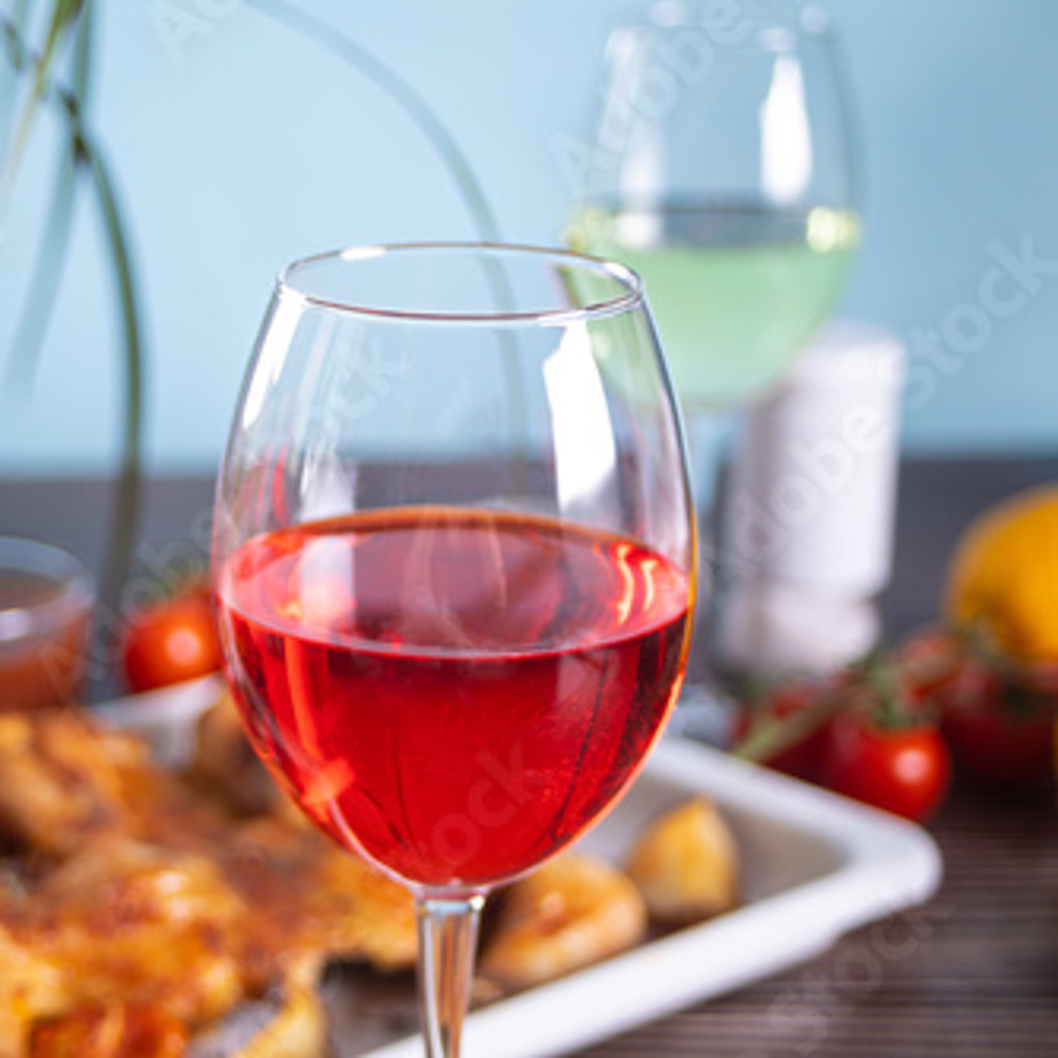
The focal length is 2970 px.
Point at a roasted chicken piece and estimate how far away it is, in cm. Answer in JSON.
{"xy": [55, 780], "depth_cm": 75.5}
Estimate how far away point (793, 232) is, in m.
0.814
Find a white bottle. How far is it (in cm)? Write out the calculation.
Position in the image: (812, 508)
Edge pixels: (774, 673), (856, 324)
Span in pixels = √((856 − 774)² + (673 − 324)²) = 359 px
True span ≈ 10.7 cm
Distance from the camera = focal length × true span / span in pixels = 2970 × 10.7 / 359 = 88.5 cm
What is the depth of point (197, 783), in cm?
79.6
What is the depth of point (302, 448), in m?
0.533
